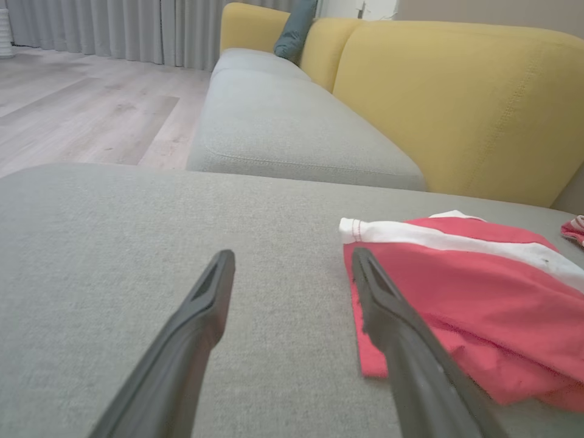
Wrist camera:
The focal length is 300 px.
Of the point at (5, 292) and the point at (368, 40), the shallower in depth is the point at (5, 292).
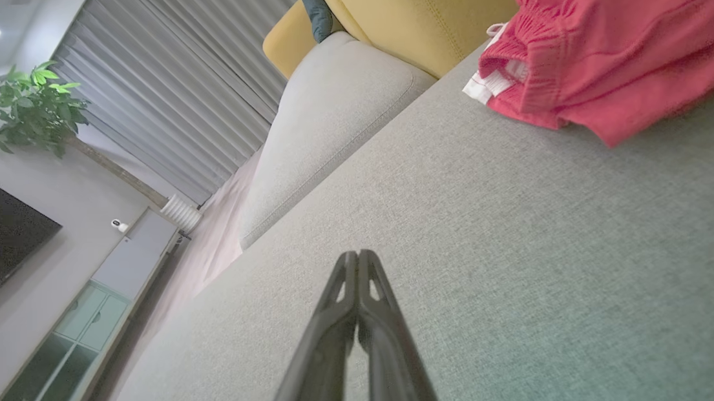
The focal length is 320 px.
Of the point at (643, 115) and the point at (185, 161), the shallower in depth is the point at (643, 115).
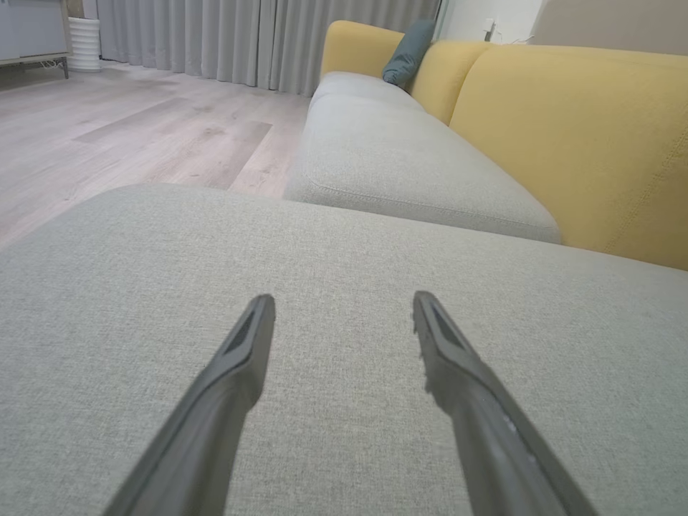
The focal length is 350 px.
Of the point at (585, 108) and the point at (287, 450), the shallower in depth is the point at (287, 450).
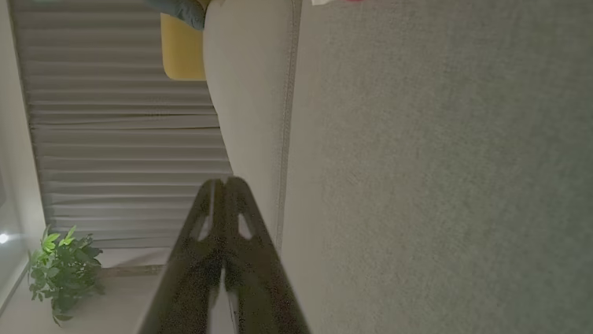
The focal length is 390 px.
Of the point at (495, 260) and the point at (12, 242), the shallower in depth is the point at (495, 260).
